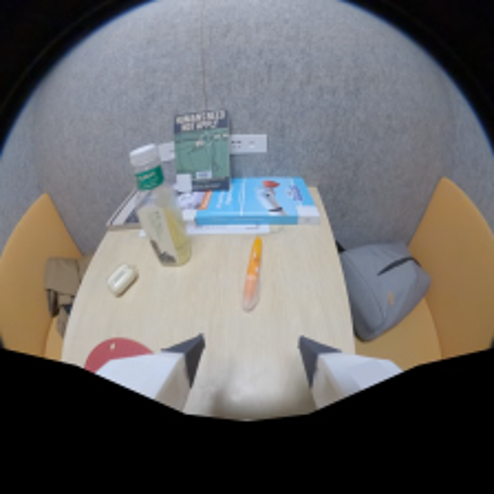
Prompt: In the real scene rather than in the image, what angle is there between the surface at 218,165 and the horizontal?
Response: 74 degrees.

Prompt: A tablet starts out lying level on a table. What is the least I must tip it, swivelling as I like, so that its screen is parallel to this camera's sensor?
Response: 46 degrees.

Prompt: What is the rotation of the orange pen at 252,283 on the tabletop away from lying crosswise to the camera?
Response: 83 degrees.

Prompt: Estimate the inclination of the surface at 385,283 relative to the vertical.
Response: 76 degrees.

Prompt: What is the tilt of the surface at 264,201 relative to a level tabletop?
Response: 1 degree.

